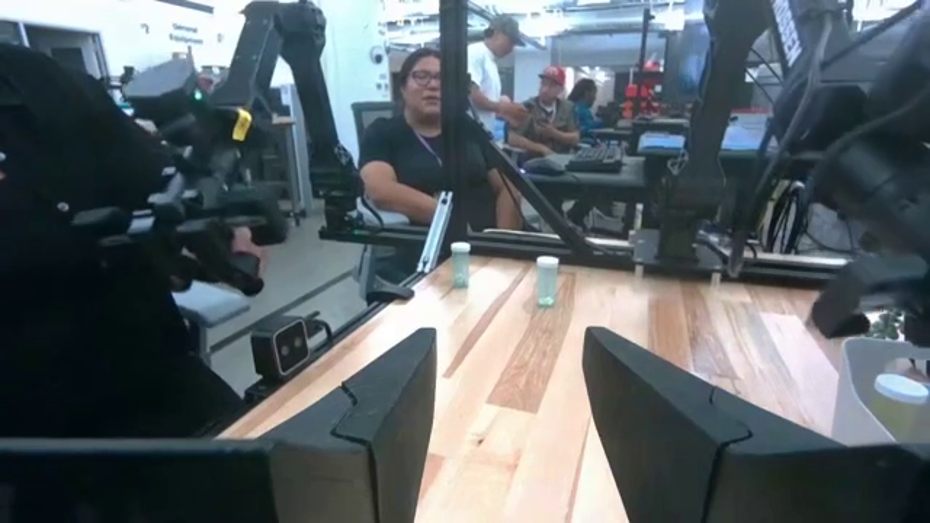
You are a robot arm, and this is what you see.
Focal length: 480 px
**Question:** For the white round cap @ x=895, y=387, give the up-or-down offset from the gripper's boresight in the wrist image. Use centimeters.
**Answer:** 13.2 cm down

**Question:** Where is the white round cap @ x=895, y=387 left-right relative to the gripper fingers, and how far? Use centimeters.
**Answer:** 27.8 cm to the right

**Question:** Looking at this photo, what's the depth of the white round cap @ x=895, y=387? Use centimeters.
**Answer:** Roughly 31.5 cm

